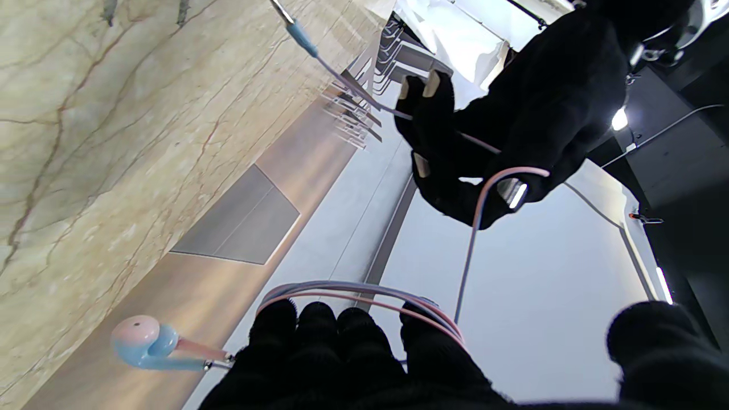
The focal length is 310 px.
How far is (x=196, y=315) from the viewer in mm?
426

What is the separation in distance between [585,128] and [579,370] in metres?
0.767

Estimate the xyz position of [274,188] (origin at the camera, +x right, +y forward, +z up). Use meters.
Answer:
(-0.169, 0.585, 0.031)

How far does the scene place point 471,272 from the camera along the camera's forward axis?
2.307 feet

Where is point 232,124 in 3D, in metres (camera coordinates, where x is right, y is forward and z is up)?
(-0.159, 0.375, 0.098)

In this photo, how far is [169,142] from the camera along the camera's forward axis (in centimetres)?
28.0

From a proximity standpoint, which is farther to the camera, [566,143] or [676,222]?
[676,222]

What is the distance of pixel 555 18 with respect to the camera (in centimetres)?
188.1

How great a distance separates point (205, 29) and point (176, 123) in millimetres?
83

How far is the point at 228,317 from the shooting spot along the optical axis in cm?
44.2

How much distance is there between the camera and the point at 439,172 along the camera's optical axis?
0.186 m

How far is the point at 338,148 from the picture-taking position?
718mm

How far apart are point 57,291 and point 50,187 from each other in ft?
0.387

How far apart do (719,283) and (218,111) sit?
3098 millimetres

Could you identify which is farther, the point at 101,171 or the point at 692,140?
the point at 692,140

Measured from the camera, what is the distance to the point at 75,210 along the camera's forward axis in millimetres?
220

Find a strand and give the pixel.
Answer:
(474,230)

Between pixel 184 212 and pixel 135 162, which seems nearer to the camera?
pixel 135 162
